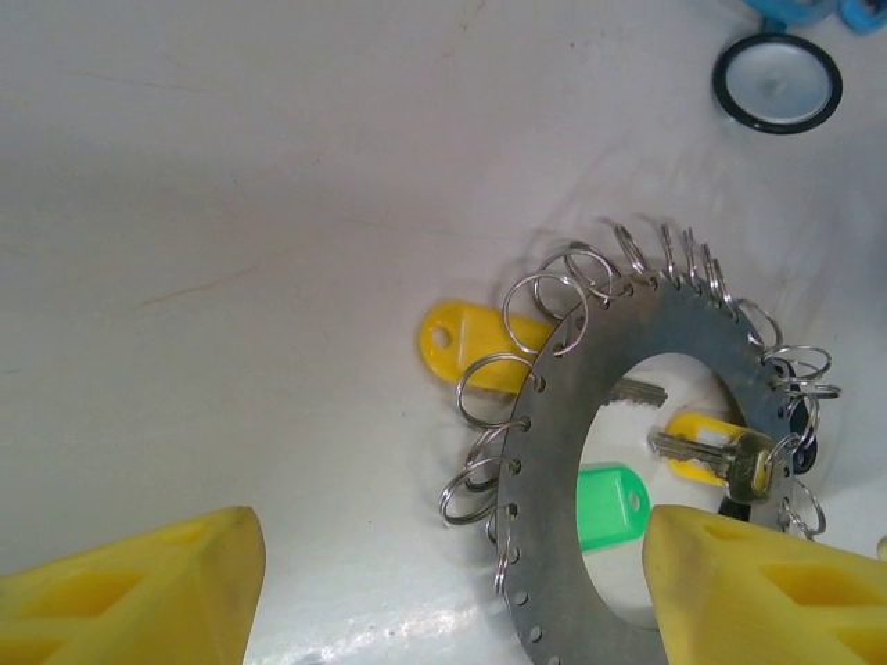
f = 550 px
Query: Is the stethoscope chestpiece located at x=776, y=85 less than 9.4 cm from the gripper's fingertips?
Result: no
